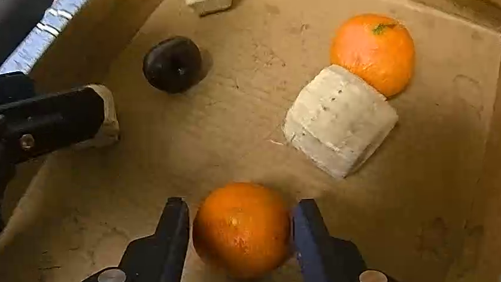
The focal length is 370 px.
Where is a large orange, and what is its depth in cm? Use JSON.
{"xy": [242, 224], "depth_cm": 11.2}
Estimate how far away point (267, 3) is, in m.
0.19
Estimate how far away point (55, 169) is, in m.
0.17
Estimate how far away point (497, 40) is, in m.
0.15
